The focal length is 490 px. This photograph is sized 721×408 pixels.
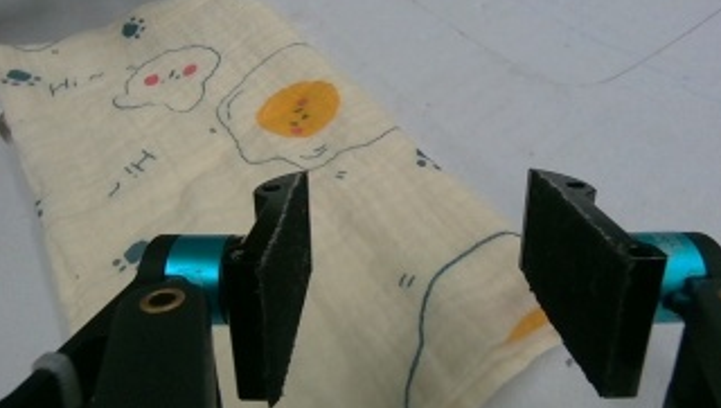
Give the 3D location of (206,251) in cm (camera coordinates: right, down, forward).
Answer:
(-2.4, 0.7, 7.8)

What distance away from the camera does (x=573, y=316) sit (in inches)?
3.23

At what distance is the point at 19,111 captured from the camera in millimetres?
270

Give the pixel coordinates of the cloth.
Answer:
[221, 206]

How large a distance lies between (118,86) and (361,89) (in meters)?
0.139

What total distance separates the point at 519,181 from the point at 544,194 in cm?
8.9

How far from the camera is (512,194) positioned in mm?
176

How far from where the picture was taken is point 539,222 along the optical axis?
9.5 centimetres

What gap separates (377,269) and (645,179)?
99 millimetres

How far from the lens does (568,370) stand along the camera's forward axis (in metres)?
0.139

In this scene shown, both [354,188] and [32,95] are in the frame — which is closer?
[354,188]

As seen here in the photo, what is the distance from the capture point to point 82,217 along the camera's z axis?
0.213 m

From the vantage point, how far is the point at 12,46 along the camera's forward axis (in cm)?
32.0

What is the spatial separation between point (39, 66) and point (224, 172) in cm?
17.1

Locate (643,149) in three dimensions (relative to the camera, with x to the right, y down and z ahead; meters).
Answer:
(0.104, -0.020, 0.177)

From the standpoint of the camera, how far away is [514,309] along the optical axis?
152 millimetres

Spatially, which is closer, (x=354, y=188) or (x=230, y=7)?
(x=354, y=188)

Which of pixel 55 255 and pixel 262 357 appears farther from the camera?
pixel 55 255
